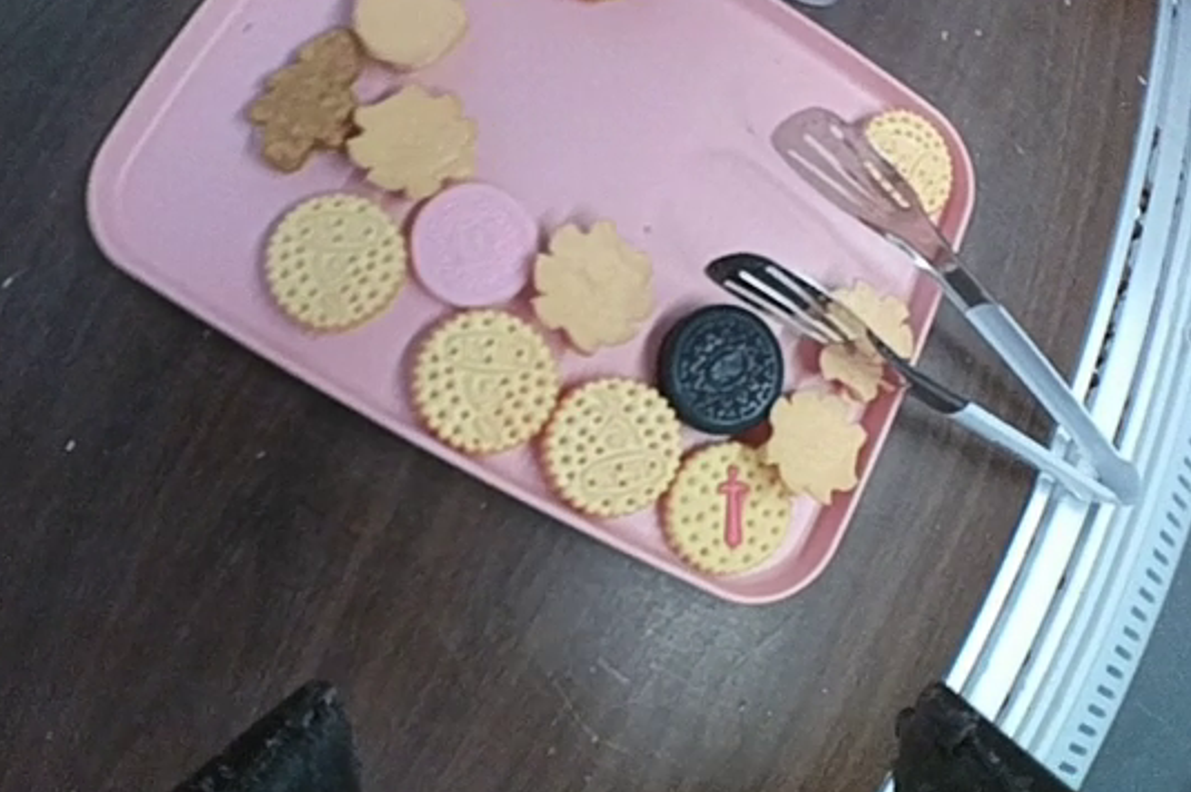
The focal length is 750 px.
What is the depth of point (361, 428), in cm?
24.5
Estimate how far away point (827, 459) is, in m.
0.260
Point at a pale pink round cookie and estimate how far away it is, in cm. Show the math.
Position in the image: (473, 239)
Edges: (410, 244), (535, 244)
Size in pixels = 535 − 410 = 125 px
True size ≈ 4.3 cm
Distance from the camera = focal length × true size ÷ size in pixels = 750 × 4.3 ÷ 125 = 25.8 cm
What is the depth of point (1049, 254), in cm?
31.8
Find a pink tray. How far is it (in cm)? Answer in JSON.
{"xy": [631, 110], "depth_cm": 27.4}
